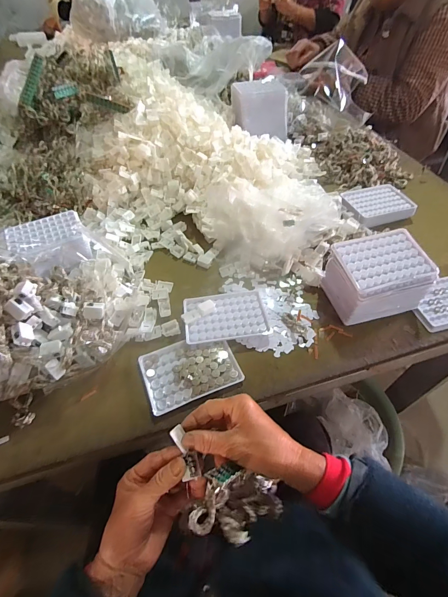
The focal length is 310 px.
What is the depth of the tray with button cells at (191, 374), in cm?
44.1
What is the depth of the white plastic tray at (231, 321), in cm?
48.7
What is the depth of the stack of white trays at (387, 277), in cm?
48.7
